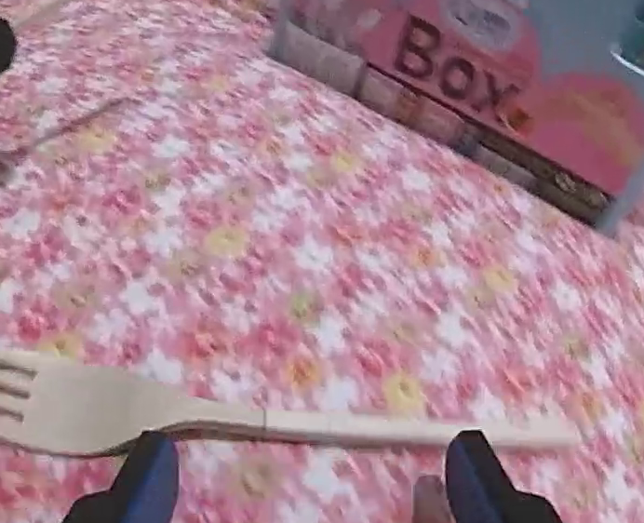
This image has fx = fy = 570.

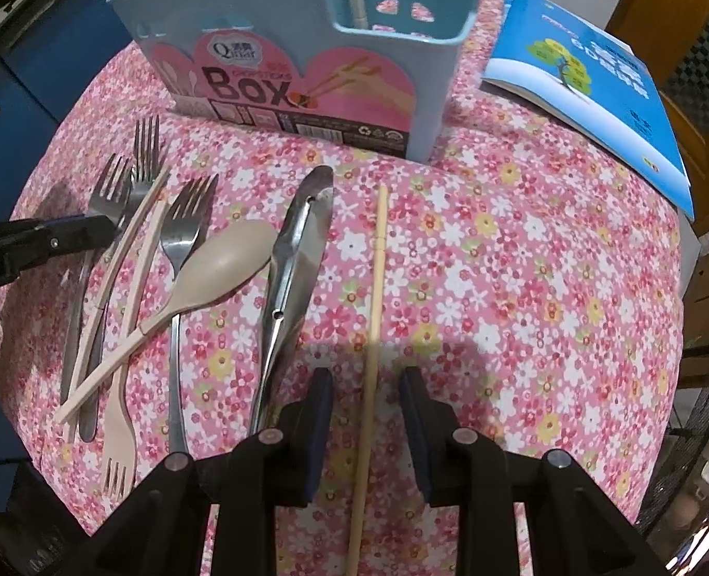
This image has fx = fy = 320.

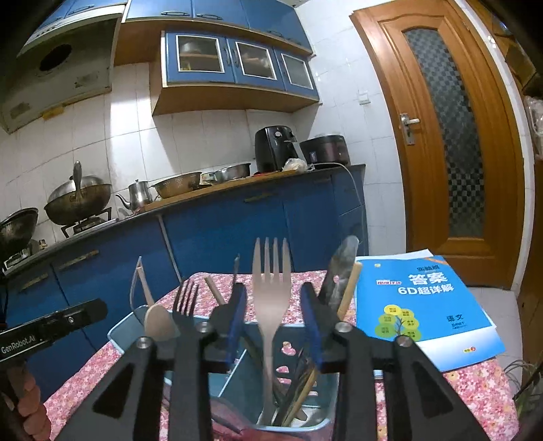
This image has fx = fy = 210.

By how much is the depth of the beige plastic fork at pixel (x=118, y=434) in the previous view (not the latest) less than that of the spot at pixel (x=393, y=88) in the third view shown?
678 mm
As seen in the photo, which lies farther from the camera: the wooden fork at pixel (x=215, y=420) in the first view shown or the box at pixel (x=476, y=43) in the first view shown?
the box
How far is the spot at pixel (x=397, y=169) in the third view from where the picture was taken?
1090 mm
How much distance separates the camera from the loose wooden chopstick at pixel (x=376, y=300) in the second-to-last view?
130 mm
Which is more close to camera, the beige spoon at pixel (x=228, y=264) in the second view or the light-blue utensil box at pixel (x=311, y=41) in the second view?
the light-blue utensil box
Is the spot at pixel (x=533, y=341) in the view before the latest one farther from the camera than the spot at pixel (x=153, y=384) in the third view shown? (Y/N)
Y
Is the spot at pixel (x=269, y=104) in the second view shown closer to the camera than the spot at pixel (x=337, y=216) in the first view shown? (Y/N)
Y
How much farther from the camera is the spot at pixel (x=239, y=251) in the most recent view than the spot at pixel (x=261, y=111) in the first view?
504 mm
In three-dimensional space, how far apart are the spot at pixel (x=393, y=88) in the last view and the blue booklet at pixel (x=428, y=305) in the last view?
1187 mm
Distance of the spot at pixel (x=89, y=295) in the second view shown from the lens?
140 mm
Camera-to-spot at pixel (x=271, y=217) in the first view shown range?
179 mm
